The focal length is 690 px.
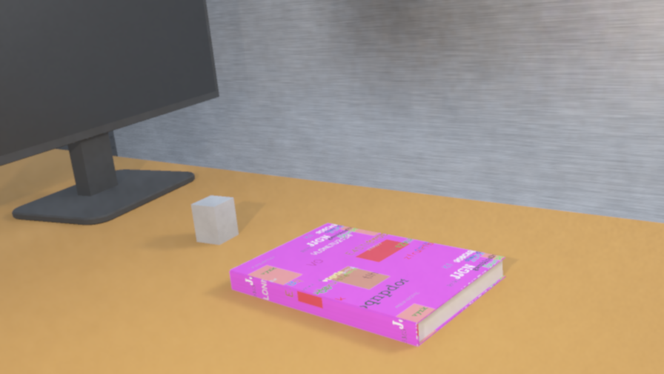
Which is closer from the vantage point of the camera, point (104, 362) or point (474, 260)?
point (104, 362)

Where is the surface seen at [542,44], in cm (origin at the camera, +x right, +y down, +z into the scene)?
(32.7, -22.2, 107.5)

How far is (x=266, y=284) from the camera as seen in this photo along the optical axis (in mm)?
608

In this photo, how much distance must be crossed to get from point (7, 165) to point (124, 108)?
0.41m

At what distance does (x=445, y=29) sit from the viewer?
116.9cm

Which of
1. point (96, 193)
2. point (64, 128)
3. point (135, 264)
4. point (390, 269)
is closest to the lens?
point (390, 269)

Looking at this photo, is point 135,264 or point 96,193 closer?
point 135,264

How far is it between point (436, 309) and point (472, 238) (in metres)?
0.20

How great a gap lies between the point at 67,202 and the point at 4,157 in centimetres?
13.4

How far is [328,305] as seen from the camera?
0.56m

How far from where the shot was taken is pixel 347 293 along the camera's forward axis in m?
0.57

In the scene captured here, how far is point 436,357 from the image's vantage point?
0.49 metres

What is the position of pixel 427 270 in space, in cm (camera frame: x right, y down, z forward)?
(8.3, 7.2, 59.5)

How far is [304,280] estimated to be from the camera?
1.969 ft

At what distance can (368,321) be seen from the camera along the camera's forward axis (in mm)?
538

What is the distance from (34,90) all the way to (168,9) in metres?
0.30

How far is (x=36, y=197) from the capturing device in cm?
103.7
